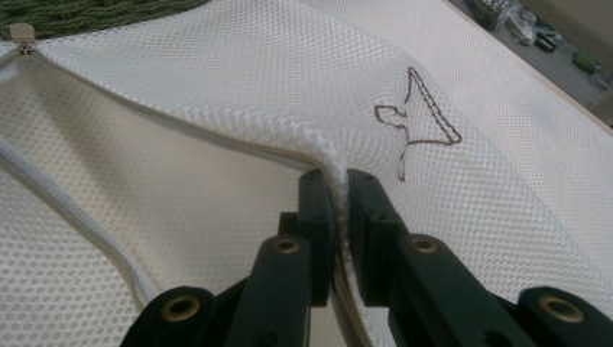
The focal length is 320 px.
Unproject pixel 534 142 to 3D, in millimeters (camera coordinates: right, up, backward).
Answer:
(225, 30, -308)

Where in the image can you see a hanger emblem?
(415, 119)

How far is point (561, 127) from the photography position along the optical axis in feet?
1.053

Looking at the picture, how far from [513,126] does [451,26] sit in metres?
0.128

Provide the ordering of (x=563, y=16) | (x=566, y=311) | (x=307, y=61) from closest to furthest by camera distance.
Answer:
(x=566, y=311), (x=307, y=61), (x=563, y=16)

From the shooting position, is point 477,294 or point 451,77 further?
point 451,77

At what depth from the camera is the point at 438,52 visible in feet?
1.083

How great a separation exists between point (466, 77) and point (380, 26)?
4.06 inches

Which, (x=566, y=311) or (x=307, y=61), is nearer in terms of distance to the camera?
(x=566, y=311)

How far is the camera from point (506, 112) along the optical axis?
0.318 meters

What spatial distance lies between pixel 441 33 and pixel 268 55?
204 mm

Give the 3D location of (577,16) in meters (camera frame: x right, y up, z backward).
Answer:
(0.789, 0.455, -0.909)

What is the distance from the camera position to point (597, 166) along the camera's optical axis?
30.9 cm

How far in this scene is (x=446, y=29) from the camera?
1.117ft

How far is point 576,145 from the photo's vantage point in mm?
315

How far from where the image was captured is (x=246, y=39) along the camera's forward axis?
25.4 centimetres

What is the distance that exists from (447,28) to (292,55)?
0.642ft

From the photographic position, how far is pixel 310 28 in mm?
261
